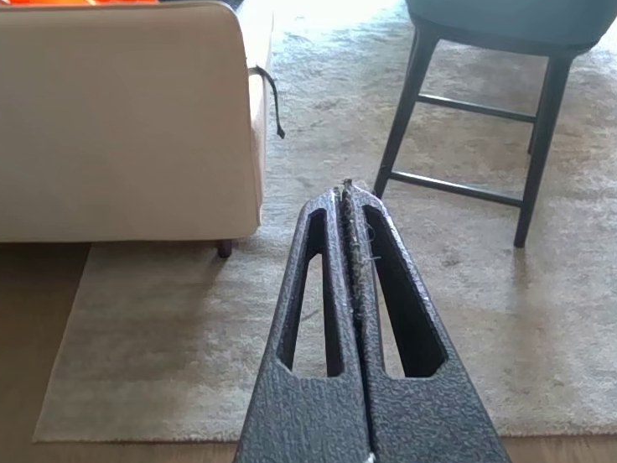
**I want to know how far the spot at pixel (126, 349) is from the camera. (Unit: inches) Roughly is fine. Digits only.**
45

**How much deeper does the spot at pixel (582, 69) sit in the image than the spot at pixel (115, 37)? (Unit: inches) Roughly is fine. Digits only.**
40

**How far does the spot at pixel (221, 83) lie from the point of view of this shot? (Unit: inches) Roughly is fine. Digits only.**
34

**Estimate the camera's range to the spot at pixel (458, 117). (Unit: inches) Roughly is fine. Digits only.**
65

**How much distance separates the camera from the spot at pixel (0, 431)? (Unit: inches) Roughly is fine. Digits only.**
41

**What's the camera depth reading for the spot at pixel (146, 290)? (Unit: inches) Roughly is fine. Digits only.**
49

